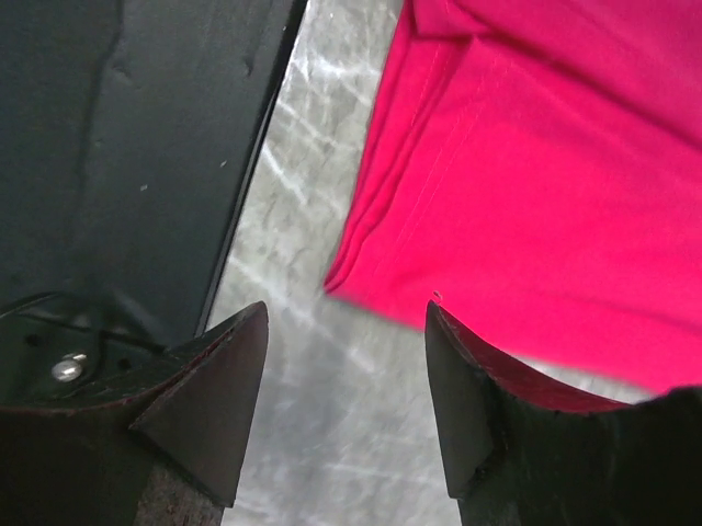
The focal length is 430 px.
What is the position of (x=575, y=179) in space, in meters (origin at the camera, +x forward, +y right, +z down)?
(0.205, 0.103, -0.039)

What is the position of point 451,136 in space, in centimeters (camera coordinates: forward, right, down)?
(19.4, 4.1, -5.6)

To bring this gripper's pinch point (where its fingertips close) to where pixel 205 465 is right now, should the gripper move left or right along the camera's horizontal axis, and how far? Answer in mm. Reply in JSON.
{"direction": "left", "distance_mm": 28}

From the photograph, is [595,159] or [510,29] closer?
[510,29]

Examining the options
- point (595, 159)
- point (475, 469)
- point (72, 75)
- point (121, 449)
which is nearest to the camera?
point (121, 449)

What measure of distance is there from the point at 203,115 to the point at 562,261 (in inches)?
7.12

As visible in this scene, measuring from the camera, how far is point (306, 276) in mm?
209

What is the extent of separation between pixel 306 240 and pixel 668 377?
202 mm

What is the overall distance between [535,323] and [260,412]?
0.486 ft

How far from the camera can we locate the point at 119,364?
202 millimetres

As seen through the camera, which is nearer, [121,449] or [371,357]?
[121,449]

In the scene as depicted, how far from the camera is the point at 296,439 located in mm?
228

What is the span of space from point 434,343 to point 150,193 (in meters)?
0.142

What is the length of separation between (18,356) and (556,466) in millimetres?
232

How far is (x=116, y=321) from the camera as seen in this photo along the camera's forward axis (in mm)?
202

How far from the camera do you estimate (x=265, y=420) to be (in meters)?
0.224

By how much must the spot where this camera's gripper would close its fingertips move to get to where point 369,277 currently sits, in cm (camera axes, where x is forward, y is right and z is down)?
(5.1, 1.0, -1.1)

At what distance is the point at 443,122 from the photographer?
19.2 centimetres

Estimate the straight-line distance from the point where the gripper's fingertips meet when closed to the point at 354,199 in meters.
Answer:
0.070

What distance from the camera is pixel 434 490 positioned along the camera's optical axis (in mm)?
245

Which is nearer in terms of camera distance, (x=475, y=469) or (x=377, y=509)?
(x=475, y=469)

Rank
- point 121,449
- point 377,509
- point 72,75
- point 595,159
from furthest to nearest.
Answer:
1. point 377,509
2. point 595,159
3. point 72,75
4. point 121,449

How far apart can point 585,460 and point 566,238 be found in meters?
0.181

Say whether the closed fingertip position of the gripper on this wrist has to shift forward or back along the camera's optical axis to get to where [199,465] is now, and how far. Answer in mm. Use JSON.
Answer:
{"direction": "back", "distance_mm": 61}

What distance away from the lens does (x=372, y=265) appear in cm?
20.0

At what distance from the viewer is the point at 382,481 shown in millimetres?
240

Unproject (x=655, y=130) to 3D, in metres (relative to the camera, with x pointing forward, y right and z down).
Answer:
(0.205, 0.142, -0.062)
